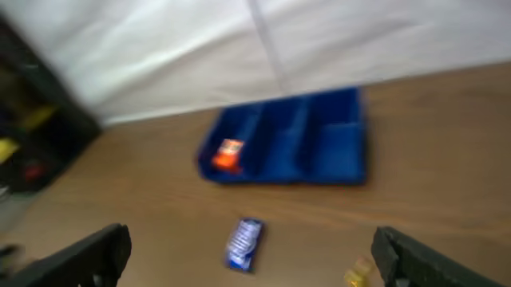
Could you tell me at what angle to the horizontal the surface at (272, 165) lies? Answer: 1 degree
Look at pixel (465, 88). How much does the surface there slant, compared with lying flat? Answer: 0 degrees
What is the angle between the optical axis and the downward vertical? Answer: 52 degrees
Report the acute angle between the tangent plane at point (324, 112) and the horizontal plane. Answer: 83 degrees
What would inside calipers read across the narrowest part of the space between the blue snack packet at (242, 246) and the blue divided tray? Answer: 71 millimetres
